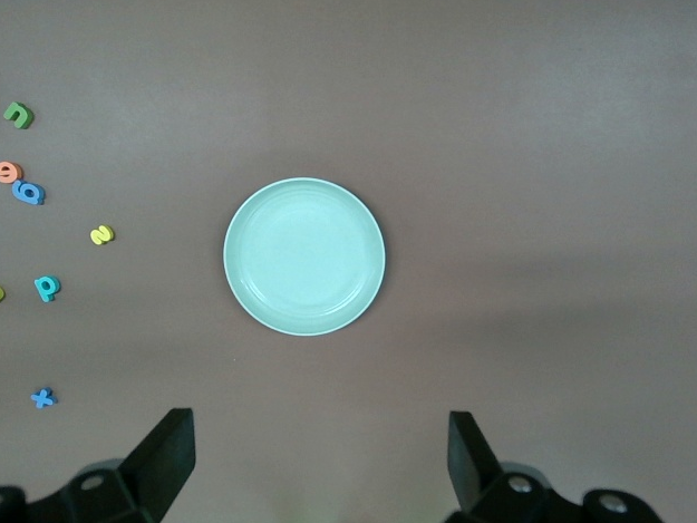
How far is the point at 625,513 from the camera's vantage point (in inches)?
3.57

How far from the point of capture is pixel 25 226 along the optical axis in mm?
553

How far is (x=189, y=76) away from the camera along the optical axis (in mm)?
514

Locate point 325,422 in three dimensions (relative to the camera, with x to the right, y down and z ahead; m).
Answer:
(-0.033, 0.227, 0.609)

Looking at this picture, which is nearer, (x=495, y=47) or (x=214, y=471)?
(x=495, y=47)

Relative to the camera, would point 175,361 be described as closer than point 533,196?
No

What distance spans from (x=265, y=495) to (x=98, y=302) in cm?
36.5

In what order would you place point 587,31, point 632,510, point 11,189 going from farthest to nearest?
1. point 11,189
2. point 587,31
3. point 632,510

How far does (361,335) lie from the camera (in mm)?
580

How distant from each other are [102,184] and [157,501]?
51.7cm

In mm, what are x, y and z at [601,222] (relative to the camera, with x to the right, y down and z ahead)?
(325, -50, 546)

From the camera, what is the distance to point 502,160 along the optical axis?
53.1cm

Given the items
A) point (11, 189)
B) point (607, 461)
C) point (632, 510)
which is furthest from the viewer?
point (607, 461)

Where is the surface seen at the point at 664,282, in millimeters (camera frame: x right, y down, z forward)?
(419, 28, 562)

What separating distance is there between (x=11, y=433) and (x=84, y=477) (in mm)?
685

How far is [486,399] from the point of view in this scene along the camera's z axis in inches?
23.60

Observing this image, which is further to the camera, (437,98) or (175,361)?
(175,361)

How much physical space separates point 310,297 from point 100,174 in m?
0.303

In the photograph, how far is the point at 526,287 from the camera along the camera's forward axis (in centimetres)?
56.5

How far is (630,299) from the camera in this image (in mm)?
567

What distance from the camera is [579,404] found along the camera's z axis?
600mm

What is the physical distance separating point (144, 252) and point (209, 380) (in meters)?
0.194

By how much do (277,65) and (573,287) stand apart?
18.48 inches
